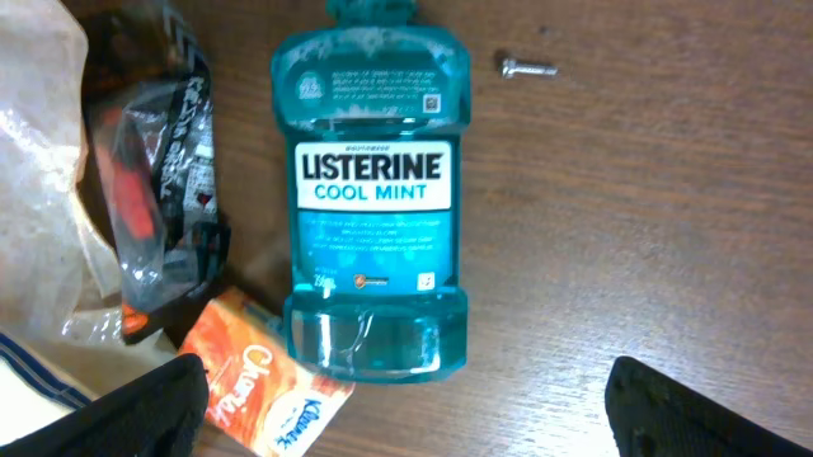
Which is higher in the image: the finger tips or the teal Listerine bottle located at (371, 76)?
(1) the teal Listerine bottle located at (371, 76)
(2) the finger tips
(1)
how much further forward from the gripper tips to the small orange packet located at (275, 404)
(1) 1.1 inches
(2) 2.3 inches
(2)
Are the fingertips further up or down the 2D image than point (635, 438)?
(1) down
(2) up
(2)
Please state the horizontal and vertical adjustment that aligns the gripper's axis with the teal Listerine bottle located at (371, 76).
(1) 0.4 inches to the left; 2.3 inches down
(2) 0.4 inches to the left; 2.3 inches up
(2)
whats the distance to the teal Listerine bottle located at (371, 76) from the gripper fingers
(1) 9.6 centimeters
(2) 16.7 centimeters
(1)
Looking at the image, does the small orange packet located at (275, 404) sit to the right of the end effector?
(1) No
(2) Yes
(1)
